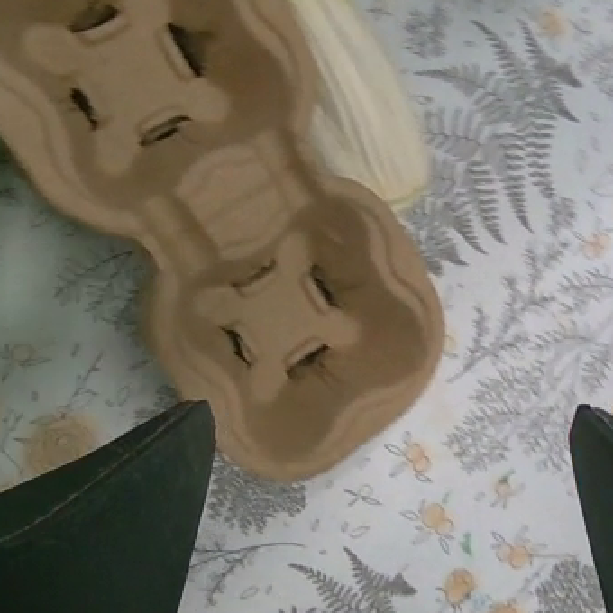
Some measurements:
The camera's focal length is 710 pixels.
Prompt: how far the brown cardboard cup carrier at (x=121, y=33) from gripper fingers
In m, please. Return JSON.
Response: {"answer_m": 0.20}

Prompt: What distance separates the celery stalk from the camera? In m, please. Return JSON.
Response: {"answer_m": 0.30}

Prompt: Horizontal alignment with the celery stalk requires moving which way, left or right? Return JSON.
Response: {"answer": "left"}

